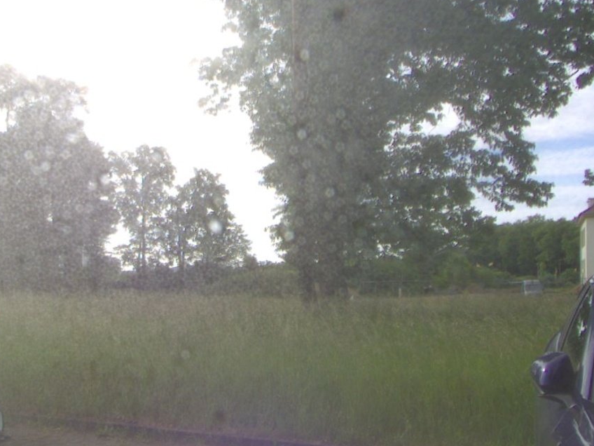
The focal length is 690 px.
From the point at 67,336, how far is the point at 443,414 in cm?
427

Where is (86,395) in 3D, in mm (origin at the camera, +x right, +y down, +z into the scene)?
(-2312, 1835, 7251)

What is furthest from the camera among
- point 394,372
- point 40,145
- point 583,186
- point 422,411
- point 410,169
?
point 40,145

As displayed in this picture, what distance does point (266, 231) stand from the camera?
28810mm

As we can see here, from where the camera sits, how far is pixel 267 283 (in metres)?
76.4

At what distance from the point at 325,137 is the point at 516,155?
26.8 ft

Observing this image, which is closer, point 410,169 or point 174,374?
point 174,374

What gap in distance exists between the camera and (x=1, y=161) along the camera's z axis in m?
54.3

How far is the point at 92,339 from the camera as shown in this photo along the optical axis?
7.91 meters

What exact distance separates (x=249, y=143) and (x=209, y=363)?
22680mm

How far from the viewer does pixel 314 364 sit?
25.2 ft

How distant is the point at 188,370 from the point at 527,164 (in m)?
21.7

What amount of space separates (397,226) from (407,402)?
2224 centimetres

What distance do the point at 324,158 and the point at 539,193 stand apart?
34.5ft

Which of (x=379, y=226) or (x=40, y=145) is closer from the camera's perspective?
(x=379, y=226)

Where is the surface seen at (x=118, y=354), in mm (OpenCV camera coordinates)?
(-2139, 1515, 8018)

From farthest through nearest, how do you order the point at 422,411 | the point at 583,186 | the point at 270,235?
the point at 583,186 > the point at 270,235 > the point at 422,411

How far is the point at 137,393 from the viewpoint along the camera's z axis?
7388 millimetres

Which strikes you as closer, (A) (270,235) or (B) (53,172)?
(A) (270,235)

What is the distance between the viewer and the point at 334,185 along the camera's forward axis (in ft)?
73.4

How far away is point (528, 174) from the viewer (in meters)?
27.8

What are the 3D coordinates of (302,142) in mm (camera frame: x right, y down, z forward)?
(90, -2244, 20941)

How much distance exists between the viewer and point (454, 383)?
709 centimetres
